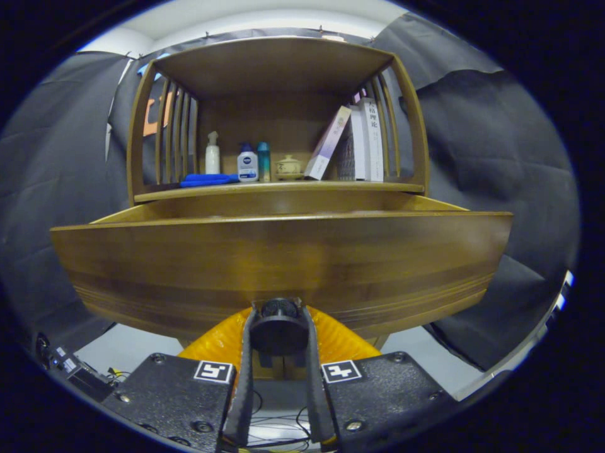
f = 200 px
small lidded pot (x, y) = (288, 166)
farthest of pixel (177, 170) and the teal bottle = teal bottle
measured depth of pixel (228, 165) (millimetres) = 615
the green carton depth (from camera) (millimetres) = no green carton in view
blue cloth pixel = (208, 180)
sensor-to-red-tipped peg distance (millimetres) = not in view
